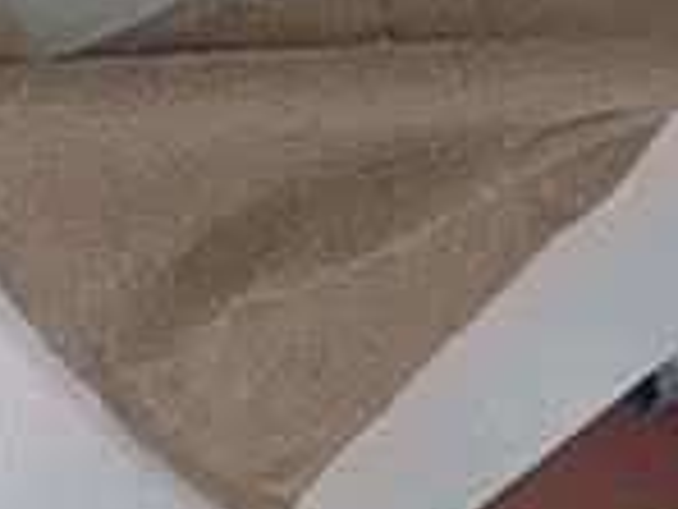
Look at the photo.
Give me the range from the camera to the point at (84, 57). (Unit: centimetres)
Approx. 29.9cm.
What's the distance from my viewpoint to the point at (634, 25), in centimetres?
Approx. 42.7cm.
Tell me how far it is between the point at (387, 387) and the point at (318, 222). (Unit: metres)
Approx. 0.121m.
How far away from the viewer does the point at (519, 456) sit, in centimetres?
Approx. 57.8cm.
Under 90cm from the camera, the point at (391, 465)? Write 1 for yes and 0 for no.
1
